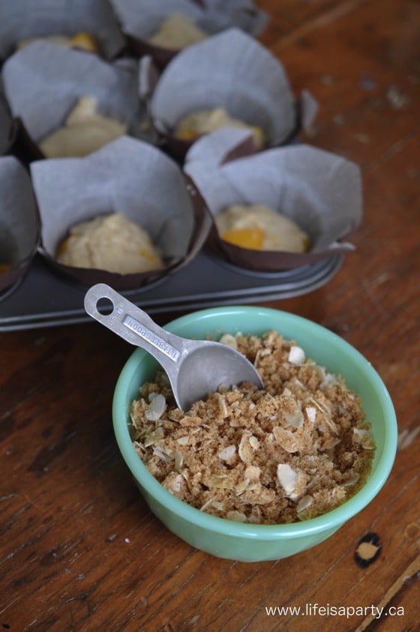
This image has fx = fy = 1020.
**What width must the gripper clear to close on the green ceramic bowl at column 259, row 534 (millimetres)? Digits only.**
116

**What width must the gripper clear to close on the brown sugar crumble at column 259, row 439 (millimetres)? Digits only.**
105

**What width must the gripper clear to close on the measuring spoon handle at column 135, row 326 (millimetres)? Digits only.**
15

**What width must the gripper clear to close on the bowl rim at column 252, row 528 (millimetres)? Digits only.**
120

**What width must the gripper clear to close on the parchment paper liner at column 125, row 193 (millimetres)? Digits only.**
85

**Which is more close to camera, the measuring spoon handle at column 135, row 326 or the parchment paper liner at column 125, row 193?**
measuring spoon handle

